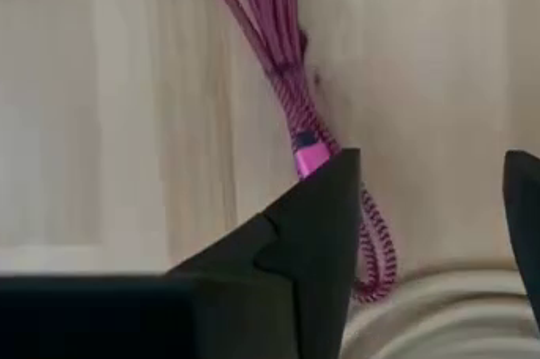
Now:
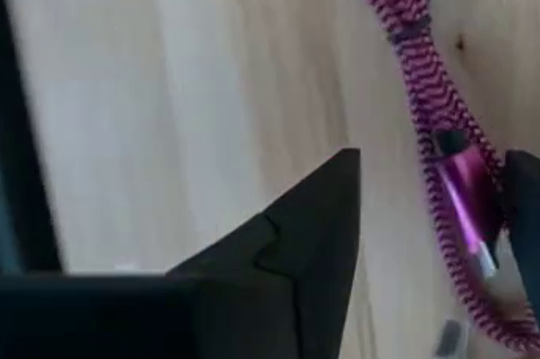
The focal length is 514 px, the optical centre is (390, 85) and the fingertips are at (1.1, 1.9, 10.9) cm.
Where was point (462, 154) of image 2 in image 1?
[310, 147]
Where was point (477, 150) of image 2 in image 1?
[324, 146]
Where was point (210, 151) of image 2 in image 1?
[122, 152]
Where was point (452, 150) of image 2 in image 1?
[305, 146]
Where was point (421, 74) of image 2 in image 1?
[290, 98]
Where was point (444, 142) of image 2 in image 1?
[300, 141]
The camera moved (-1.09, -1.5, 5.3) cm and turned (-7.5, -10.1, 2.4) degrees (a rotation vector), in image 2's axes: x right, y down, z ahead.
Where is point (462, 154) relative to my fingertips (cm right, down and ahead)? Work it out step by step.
In image 1: (310, 147)
Lens distortion: small
Corrected for the turn = (310, 147) rotated by (7.5, 10.1, -2.4) degrees = (403, 80)
Disparity in y = 80 - 154 = -74 px
Pixels from centre = 80 - 85 = -5 px
Depth = (focal length * move down - pixels from centre * move ahead) / disparity = (514 * (-1.5) - (-5) * 5.3) / (-74) = (-771 - (-26.5)) / (-74) = -744.5 / (-74) = 10.1 cm
Right of the camera = (x - centre x) * depth / focal length = (462 - 390) * 10.1 / 514 = 1.4 cm
Down from the camera = (y - centre y) * depth / focal length = (154 - 85) * 10.1 / 514 = 1.4 cm
Offset = (right, down, depth) - fingertips = (1.4, 1.4, 10.1) - (1.1, 1.9, 10.9) = (0.3, -0.5, -0.8) cm
Would the fingertips close on that exact spot? yes
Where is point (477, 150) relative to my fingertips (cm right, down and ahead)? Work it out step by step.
In image 1: (324, 146)
Lens distortion: small
Corrected for the turn = (324, 146) rotated by (7.5, 10.1, -2.4) degrees = (416, 79)
Disparity in y = 79 - 150 = -71 px
Pixels from centre = 79 - 85 = -6 px
Depth = (focal length * move down - pixels from centre * move ahead) / disparity = (514 * (-1.5) - (-6) * 5.3) / (-71) = (-771 - (-31.8)) / (-71) = -739.2 / (-71) = 10.4 cm
Right of the camera = (x - centre x) * depth / focal length = (477 - 390) * 10.4 / 514 = 1.8 cm
Down from the camera = (y - centre y) * depth / focal length = (150 - 85) * 10.4 / 514 = 1.3 cm
Offset = (right, down, depth) - fingertips = (1.8, 1.3, 10.4) - (1.1, 1.9, 10.9) = (0.7, -0.6, -0.5) cm
Would the fingertips close on that exact spot? yes
